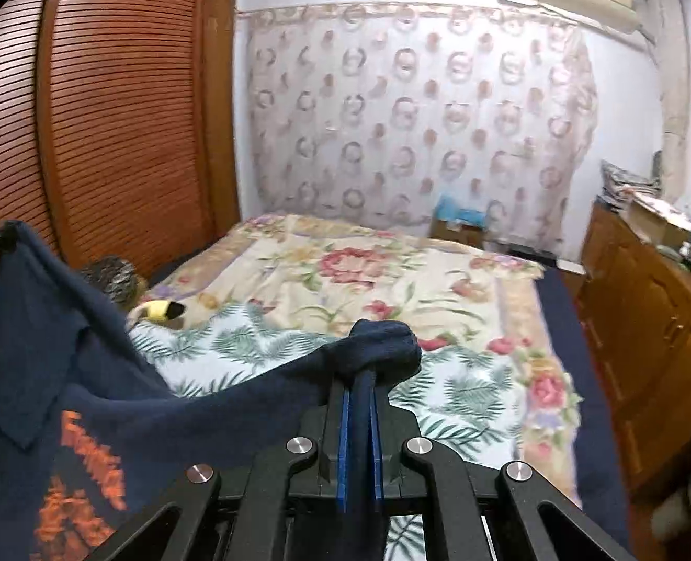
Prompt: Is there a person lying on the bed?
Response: No, there is not.

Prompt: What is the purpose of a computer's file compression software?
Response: It reduces the size of files so that they occupy less storage space and can be transferred more quickly.

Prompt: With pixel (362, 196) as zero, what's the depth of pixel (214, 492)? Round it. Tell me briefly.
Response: Just about -203 centimetres.

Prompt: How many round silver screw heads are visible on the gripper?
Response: Four.

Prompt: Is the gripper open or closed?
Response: Closed, on dark fabric.

